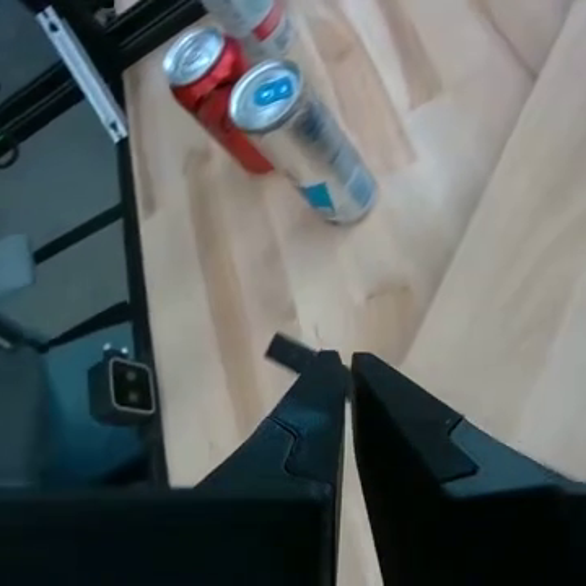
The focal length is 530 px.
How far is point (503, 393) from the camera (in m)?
0.288
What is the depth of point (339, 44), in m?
0.501
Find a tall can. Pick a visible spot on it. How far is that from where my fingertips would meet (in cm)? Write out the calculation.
Where the fingertips would meet: at (357, 380), depth ≈ 10.9 cm
Tall can: at (279, 111), depth ≈ 31.6 cm
Ahead = object depth − fingertip depth = 31.6 − 10.9 = 20.7 cm
Right of the fingertips ≈ -2.7 cm
Down from the fingertips ≈ -12.5 cm
Straight-line distance = √(ahead² + right² + down²) = √(20.7² + (-2.7)² + (-12.5)²) = 24.3 cm
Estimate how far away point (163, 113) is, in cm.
58.8
